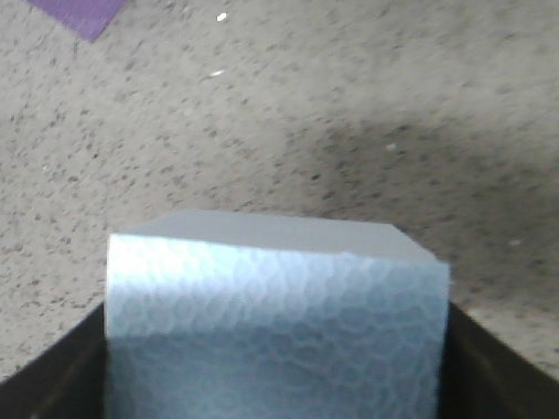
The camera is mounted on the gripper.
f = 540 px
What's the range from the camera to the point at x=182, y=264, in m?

about 0.091 m

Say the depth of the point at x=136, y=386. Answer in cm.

about 9.3 cm

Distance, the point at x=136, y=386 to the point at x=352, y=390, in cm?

about 3.6 cm

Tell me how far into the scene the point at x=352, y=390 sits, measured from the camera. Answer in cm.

about 9.1 cm

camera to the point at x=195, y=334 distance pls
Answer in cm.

about 9.2 cm

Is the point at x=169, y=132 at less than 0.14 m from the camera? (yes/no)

no

